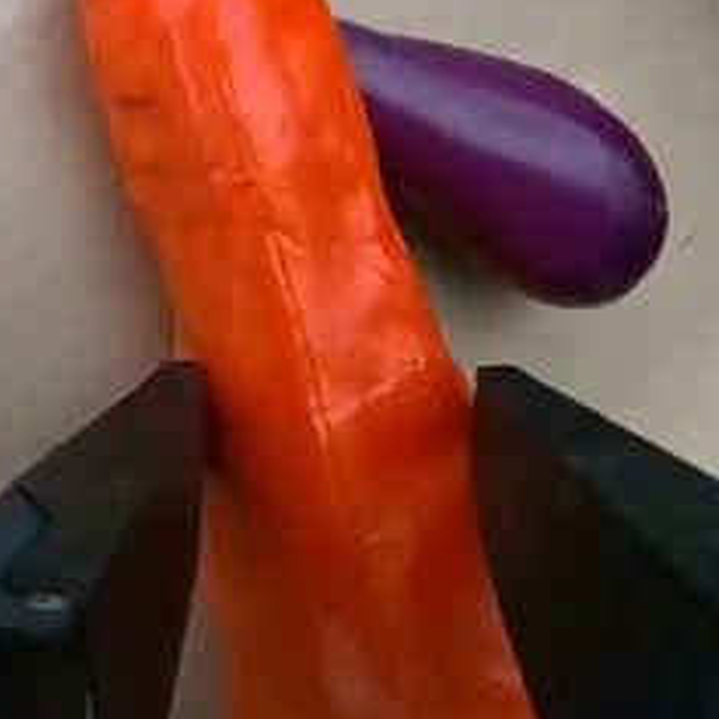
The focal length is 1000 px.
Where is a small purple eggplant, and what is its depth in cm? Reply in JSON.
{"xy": [515, 160], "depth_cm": 12.9}
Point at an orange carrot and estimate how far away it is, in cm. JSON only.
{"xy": [270, 197], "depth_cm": 10.5}
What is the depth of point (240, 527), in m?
0.11
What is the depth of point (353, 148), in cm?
11.1
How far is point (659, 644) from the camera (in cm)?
6.8
